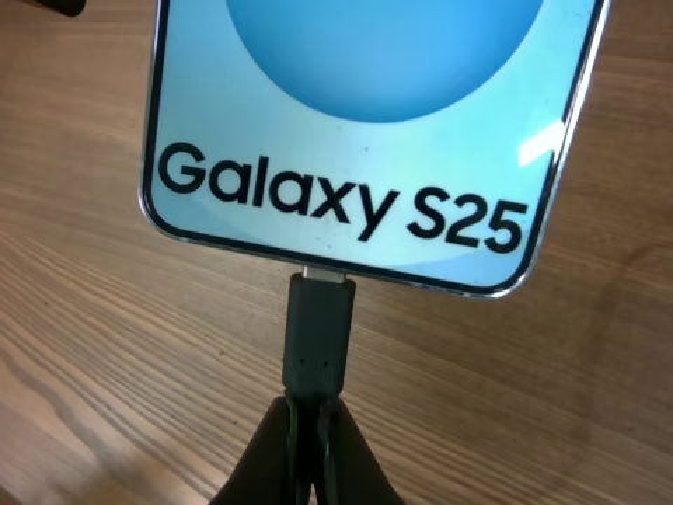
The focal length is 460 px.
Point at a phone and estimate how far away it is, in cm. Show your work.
Location: (362, 119)
Edge pixels: (148, 114), (567, 150)
Size in pixels = sqrt((567 - 148)^2 + (150 - 114)^2) = 421 px
Physical size ≈ 6.6 cm
Distance = focal length * physical size / size in pixels = 460 * 6.6 / 421 = 7.2 cm
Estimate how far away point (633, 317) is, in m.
0.273
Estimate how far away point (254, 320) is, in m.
0.356
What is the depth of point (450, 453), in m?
0.289
